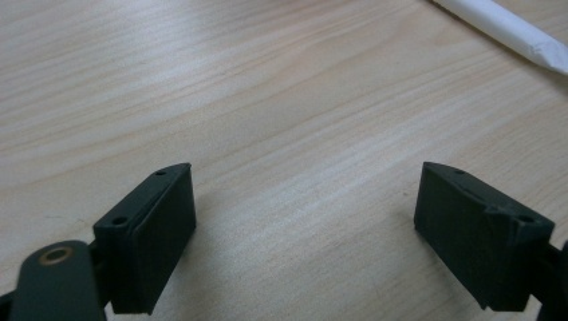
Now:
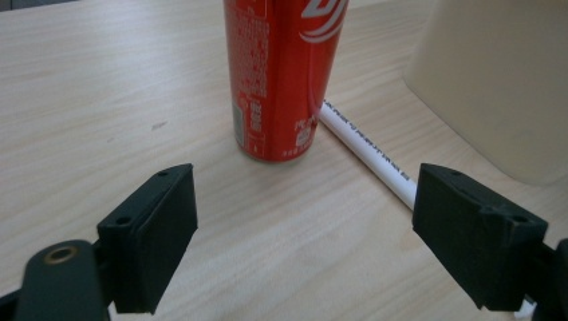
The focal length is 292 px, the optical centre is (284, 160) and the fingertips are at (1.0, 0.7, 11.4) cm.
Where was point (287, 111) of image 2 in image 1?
out of view
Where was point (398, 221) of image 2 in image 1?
[434, 23]
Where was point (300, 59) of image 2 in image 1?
out of view
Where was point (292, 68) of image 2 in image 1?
out of view
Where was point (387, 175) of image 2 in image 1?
out of view
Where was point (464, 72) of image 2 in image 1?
out of view
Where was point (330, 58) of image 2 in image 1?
out of view
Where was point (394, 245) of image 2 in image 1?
[427, 40]
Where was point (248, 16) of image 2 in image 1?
out of view
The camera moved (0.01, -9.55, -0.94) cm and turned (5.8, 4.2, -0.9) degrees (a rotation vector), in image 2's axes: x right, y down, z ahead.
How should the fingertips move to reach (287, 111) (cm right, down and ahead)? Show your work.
In image 1: out of view, so can't triangulate
Depth ≈ 16.0 cm
Right of the camera = (x - centre x) · depth / focal length = (287 - 284) · 16.0 / 292 = 0.2 cm
Down from the camera = (y - centre y) · depth / focal length = (111 - 160) · 16.0 / 292 = -2.7 cm
From the fingertips = (right, down, depth) - fingertips = (0.2, -2.7, 16.0) - (1.0, 0.7, 11.4) = (-0.8, -3.4, 4.6) cm
Between the fingers? no
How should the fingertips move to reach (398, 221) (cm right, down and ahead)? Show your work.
In image 1: (434, 23)
Lens distortion: small
Corrected for the turn = (434, 23) rotated by (-5.8, -4.2, 0.9) degrees = (404, 63)
Parallax in y = 63 - 221 = -158 px
Pixels from centre = 63 - 160 = -97 px
Depth = (focal length · move down - pixels from centre · move ahead) / parallax = (292 · (-9.55) - (-97) · (-0.94)) / (-158) = (-2788.6 - 91.18) / (-158) = -2879.78 / (-158) = 18.2 cm
Right of the camera = (x - centre x) · depth / focal length = (398 - 284) · 18.2 / 292 = 7.1 cm
Down from the camera = (y - centre y) · depth / focal length = (221 - 160) · 18.2 / 292 = 3.8 cm
From the fingertips = (right, down, depth) - fingertips = (7.1, 3.8, 18.2) - (1.0, 0.7, 11.4) = (6.1, 3.1, 6.8) cm
Between the fingers? no
